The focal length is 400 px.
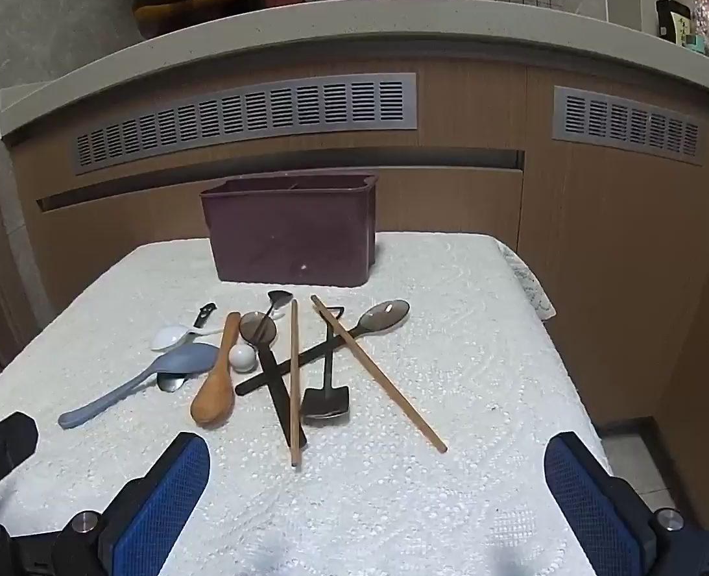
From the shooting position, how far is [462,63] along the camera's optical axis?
0.46 meters

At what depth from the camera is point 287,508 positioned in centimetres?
18.9

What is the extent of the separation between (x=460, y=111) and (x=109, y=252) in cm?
63.8

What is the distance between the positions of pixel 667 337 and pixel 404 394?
66.3 centimetres

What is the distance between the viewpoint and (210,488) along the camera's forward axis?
0.20 meters

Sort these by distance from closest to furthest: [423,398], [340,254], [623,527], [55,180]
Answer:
1. [623,527]
2. [423,398]
3. [340,254]
4. [55,180]

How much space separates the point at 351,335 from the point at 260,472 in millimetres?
149

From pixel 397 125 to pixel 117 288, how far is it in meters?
0.43

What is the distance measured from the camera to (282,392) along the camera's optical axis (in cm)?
27.1

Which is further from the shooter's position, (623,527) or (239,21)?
(239,21)

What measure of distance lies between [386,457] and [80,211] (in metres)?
0.71

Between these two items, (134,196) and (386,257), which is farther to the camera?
(134,196)

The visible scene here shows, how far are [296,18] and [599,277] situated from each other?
600 mm

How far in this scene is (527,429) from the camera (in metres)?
0.23

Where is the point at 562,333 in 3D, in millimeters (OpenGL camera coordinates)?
(361, -75, -623)

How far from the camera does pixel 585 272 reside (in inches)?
22.37

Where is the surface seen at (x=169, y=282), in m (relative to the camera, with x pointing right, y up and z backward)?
(-0.230, 0.010, -0.459)

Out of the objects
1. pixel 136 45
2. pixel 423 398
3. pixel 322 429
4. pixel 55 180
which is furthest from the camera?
pixel 55 180

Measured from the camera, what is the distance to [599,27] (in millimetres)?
379

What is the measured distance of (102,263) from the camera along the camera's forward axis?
65.6cm

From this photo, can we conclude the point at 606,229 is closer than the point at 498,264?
No

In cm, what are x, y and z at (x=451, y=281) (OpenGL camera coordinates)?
(10.4, 0.8, -42.0)

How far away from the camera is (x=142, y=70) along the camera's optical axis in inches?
18.64
